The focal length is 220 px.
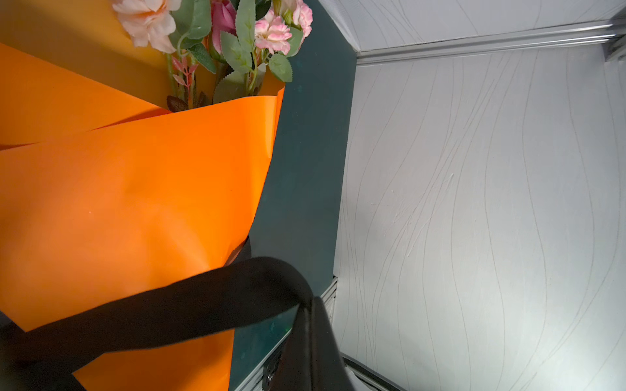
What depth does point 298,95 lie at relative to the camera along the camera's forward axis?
1.420 ft

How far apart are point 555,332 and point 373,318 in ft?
1.46

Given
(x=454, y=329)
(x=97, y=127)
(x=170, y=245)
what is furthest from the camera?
(x=454, y=329)

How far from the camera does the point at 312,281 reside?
0.63 metres

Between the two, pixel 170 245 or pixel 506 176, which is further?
pixel 506 176

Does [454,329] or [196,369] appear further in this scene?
[454,329]

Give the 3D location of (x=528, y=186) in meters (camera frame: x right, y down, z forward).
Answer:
(0.539, -0.006, 0.536)

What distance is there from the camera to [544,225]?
0.53 meters

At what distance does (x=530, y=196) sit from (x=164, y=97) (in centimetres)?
76.5

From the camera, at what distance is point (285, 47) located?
0.942 feet

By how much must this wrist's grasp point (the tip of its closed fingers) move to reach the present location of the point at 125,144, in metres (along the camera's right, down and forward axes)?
(-0.143, -0.083, 0.077)

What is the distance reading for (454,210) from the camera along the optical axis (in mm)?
612

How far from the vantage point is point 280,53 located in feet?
0.99

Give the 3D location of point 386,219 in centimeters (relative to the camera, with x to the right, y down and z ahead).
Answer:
(24.9, 9.1, 70.6)

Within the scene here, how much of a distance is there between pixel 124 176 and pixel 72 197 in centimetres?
3.2

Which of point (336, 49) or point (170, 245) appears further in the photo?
point (336, 49)

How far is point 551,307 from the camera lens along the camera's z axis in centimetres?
53.2

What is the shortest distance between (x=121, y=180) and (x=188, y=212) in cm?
6.4

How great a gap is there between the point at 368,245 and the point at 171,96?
26.55 inches

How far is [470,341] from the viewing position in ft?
2.02

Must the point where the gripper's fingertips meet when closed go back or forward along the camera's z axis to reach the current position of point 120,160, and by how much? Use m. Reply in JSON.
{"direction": "forward", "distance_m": 0.077}

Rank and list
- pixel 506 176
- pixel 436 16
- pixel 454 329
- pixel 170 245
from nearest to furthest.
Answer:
1. pixel 170 245
2. pixel 436 16
3. pixel 506 176
4. pixel 454 329

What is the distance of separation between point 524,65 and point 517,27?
90 mm

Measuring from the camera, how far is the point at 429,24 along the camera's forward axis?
0.51 meters

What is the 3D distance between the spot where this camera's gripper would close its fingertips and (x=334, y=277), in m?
0.74

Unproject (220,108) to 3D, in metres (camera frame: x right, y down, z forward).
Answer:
(-0.093, -0.079, 0.231)

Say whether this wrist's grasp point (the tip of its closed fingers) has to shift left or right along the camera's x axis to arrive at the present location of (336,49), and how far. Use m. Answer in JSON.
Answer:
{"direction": "right", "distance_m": 0.068}
